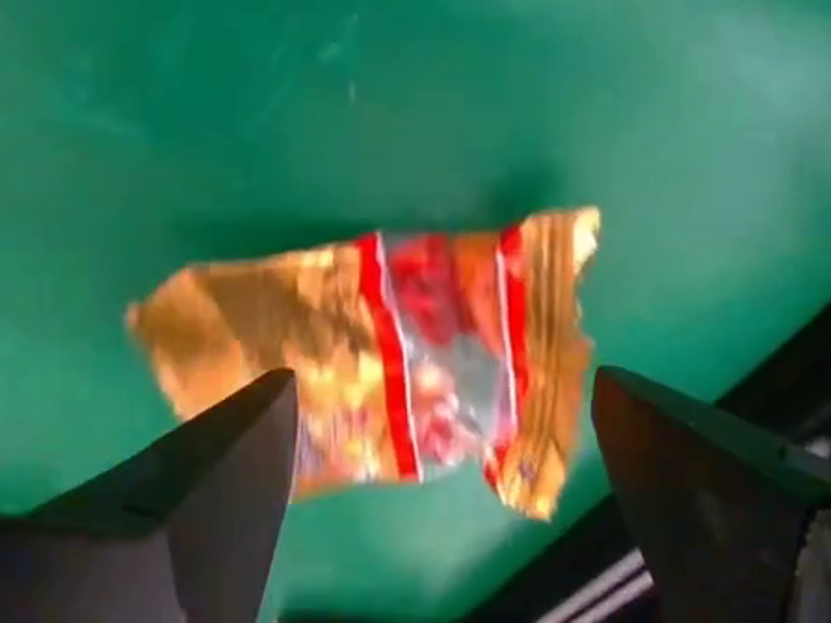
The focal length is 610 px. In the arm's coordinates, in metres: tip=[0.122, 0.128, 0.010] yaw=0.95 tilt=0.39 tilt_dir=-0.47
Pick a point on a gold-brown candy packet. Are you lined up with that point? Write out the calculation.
Gold-brown candy packet: at (389, 380)
Where the gripper would land: (456, 390)
Error right in the image ≈ -0.012 m
Error up in the image ≈ 0.001 m
Image right, in the arm's axes = (cos(yaw), sin(yaw)) = (cos(0.95), sin(0.95)) = (0.582, 0.813)
Image up, in the arm's axes = (-sin(yaw), cos(yaw)) = (-0.813, 0.582)
Move = error right × image right + error up × image up = -0.012 × (0.582, 0.813) + 0.001 × (-0.813, 0.582) = (-0.008, -0.009) m
New position = tip + move = (0.122, 0.128) + (-0.008, -0.009) = (0.114, 0.119) m
Length of the move = √((-0.008)² + (-0.009)²) = 0.012 m
Lined up (within 0.02 m)? 0.012 < 0.02, so yes
